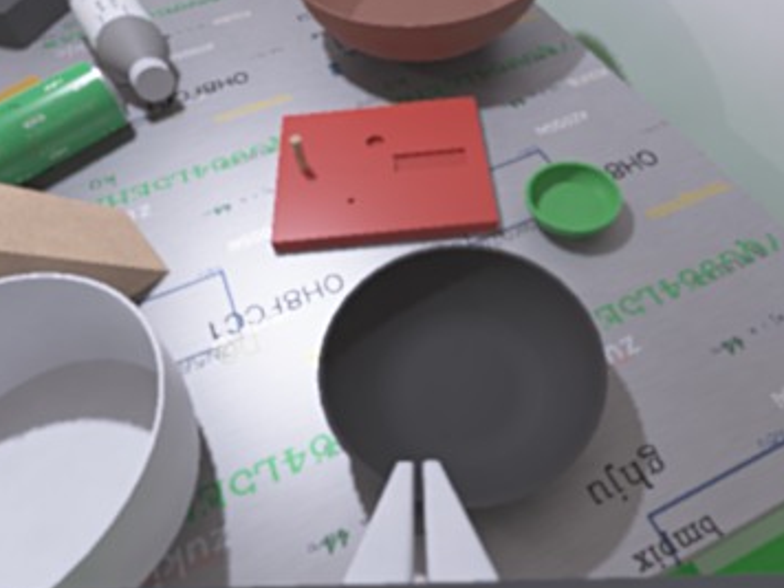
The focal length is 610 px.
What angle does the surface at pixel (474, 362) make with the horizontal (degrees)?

around 0°

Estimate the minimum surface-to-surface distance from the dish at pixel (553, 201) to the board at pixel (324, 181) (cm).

around 2 centimeters

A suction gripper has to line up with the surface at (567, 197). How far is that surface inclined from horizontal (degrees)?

around 0°

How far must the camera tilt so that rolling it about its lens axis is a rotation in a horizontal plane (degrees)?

around 34°

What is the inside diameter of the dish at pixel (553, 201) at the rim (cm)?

around 6 centimeters

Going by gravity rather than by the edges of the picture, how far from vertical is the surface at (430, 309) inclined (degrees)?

around 56°

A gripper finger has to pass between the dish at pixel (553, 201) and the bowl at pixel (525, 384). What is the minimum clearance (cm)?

around 5 centimeters

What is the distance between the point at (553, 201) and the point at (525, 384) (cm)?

around 13 centimeters

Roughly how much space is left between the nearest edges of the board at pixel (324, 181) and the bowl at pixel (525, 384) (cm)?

around 4 centimeters

